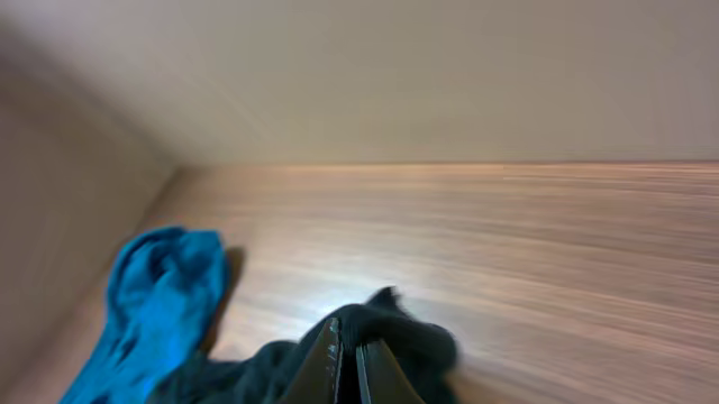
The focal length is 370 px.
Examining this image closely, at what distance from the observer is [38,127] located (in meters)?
0.67

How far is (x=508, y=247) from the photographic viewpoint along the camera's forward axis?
35.6cm

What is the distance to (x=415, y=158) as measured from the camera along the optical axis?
489 mm

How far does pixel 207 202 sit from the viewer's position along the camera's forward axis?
2.318 feet

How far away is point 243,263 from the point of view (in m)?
0.54

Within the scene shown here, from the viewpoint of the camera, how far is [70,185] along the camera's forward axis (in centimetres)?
71.8

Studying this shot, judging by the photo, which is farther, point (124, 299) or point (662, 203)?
point (124, 299)

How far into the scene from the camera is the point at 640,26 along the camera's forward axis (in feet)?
0.83

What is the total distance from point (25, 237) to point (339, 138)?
62.2 centimetres

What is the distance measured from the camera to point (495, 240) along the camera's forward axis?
36.7 cm

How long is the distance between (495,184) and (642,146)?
0.13 meters

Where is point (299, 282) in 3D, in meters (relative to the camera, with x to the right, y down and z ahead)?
(-0.072, 0.103, 0.463)

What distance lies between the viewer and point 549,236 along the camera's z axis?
34.2 cm

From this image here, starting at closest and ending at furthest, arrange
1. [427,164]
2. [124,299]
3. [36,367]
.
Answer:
[427,164] → [124,299] → [36,367]

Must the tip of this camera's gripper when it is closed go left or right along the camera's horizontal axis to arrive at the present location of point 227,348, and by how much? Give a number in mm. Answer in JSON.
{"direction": "left", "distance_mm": 161}

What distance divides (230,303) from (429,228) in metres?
0.29

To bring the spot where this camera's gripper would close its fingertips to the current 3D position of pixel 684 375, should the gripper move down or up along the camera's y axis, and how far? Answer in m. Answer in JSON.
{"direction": "down", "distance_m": 0.082}

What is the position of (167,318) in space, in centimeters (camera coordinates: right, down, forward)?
(-24.4, 15.2, 46.9)

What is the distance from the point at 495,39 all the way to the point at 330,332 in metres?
0.30

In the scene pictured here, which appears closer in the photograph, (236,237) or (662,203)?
(662,203)

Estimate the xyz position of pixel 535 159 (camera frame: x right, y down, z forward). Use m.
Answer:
(0.198, -0.046, 0.400)

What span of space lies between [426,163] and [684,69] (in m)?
0.27

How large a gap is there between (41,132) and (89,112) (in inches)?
3.61

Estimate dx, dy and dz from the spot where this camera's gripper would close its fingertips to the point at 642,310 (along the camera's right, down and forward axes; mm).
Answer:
(218, 48, 180)

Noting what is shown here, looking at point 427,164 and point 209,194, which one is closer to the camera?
point 427,164

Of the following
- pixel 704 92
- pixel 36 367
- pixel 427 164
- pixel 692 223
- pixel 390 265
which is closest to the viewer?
pixel 704 92

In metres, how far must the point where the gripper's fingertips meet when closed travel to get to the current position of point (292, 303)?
0.37
